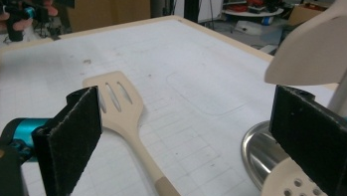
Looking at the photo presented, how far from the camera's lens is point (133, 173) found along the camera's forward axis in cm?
24.5

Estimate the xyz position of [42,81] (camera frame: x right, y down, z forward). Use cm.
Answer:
(-25.3, -3.3, 40.2)

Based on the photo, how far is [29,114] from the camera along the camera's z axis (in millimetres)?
322

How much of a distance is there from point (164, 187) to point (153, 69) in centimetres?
27.2

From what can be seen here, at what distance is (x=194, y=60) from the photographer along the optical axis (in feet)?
1.56

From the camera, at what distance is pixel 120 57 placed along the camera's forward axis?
487 millimetres

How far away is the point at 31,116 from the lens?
32.1 centimetres

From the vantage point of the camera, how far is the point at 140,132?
0.977ft

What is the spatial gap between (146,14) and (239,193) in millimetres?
2019

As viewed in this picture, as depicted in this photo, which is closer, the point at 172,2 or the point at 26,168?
the point at 26,168

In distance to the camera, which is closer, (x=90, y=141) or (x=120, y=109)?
(x=90, y=141)

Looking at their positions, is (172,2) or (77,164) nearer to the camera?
(77,164)

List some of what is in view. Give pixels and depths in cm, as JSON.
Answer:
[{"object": "beige slotted spatula", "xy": [119, 102], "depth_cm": 30.7}, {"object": "perforated skimmer", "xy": [295, 191], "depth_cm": 19.5}]

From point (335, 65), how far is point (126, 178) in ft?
0.83

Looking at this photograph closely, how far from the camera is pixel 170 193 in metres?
0.21

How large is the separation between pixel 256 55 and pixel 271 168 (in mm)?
321

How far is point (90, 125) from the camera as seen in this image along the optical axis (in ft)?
0.28

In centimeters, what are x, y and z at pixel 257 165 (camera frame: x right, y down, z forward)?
(9.6, 7.7, 25.5)
